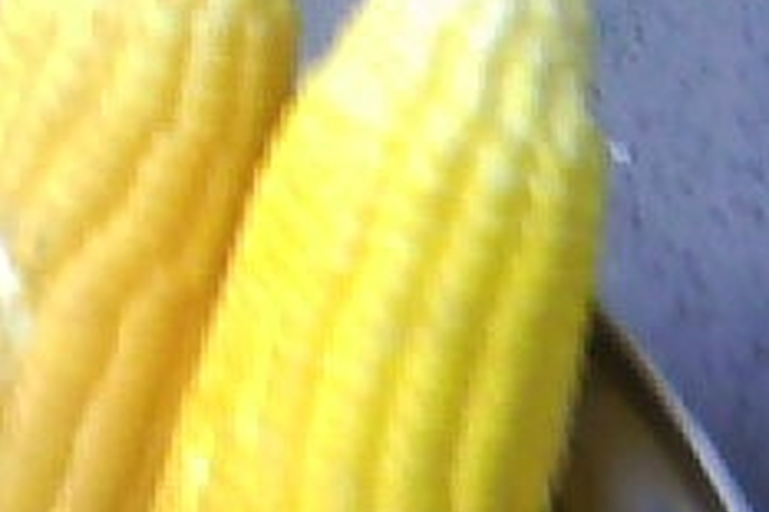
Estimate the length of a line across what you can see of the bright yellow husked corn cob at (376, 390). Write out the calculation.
Actual size: about 4.4 cm
Edges: (205, 346), (566, 439)
Size in the image = sqrt((566 - 205)^2 + (439 - 346)^2) = 373 px
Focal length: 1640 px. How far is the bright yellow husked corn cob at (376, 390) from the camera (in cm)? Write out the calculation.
Distance from the camera = focal length * actual size / size in the image = 1640 * 4.4 / 373 = 19.3 cm
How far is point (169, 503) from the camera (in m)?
0.20
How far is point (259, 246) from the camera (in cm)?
19.2
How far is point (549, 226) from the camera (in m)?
0.18
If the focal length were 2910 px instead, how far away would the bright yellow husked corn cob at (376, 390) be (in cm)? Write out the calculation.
Distance from the camera = focal length * actual size / size in the image = 2910 * 4.4 / 373 = 34.3 cm
